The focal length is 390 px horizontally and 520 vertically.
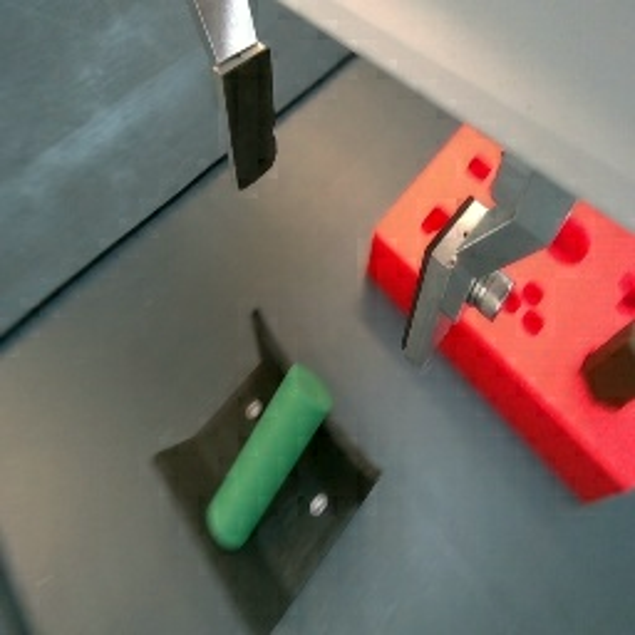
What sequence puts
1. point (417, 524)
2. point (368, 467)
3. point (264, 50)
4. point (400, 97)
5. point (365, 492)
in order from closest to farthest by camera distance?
point (264, 50)
point (368, 467)
point (365, 492)
point (417, 524)
point (400, 97)

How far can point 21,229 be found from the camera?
337 millimetres

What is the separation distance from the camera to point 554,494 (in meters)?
0.304

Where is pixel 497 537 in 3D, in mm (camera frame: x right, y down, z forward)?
(143, 126, 293)

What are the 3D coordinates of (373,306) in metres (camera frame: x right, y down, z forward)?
(0.059, -0.008, 0.361)

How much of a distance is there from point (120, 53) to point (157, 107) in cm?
4.6

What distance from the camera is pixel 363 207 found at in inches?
15.78

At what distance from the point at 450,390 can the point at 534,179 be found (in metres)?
0.264

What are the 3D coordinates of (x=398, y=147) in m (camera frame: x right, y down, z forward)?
(0.098, -0.142, 0.430)

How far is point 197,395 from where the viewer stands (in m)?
0.329

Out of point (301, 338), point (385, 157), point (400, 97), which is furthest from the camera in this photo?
point (400, 97)

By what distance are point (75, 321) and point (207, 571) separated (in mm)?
208

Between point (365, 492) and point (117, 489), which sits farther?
point (117, 489)

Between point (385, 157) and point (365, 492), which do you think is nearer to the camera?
point (365, 492)

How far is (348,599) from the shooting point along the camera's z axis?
0.911 feet

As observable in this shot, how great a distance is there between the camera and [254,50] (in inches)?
5.32

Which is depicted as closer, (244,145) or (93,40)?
(244,145)

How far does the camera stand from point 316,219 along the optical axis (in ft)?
1.294

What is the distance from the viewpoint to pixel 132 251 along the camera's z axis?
37.8 cm

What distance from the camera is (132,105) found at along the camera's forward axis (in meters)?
0.369

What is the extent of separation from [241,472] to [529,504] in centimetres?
22.5

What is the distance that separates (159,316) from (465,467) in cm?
28.2

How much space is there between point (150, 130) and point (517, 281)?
0.352 meters
